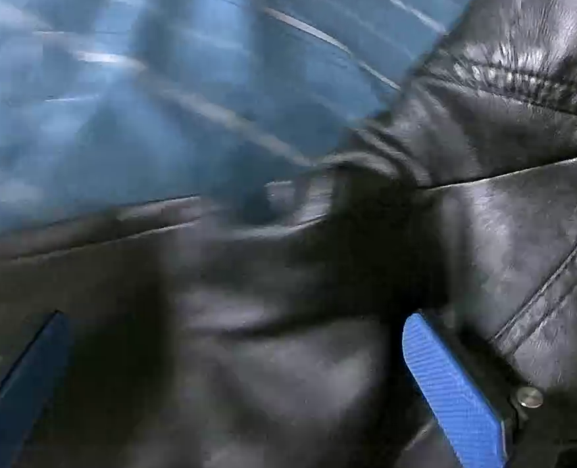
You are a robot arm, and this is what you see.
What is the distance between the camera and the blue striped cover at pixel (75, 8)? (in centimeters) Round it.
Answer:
around 13 cm
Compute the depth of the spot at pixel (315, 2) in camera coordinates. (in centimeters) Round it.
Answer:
around 19 cm
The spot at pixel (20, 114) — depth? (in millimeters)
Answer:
around 128 mm
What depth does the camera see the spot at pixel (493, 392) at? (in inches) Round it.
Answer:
around 3 in
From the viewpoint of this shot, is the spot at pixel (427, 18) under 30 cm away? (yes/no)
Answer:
yes
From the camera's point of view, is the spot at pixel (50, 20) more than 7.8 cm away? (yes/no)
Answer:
yes
